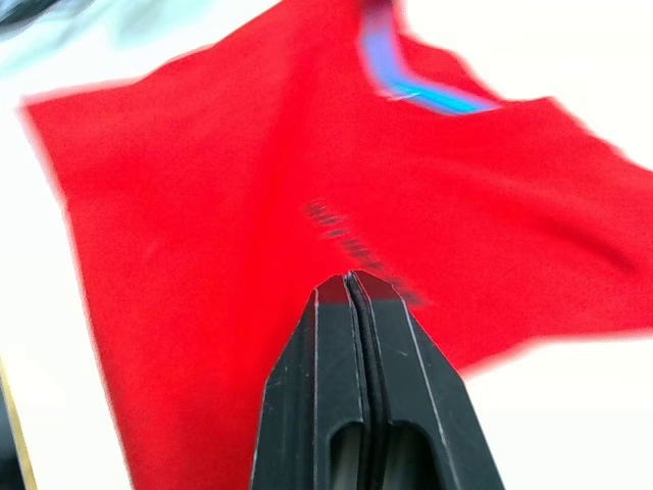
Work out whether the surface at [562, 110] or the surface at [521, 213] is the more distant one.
The surface at [562, 110]
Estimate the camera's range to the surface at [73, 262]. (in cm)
Approximately 14.6cm
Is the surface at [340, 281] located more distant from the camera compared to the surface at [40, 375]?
No
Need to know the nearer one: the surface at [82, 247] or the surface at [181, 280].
The surface at [181, 280]
